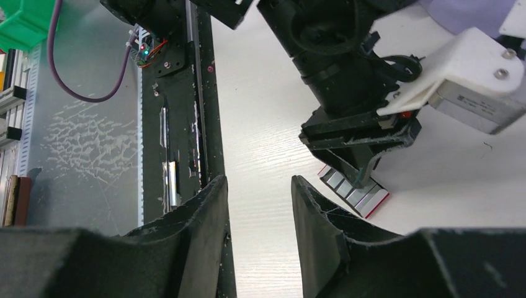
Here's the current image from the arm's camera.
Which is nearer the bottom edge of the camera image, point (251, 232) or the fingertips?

Point (251, 232).

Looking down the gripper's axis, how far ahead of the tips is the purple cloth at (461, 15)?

8.2 inches.

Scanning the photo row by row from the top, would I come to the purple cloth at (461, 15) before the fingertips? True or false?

True.

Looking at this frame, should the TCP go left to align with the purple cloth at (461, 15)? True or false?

False.

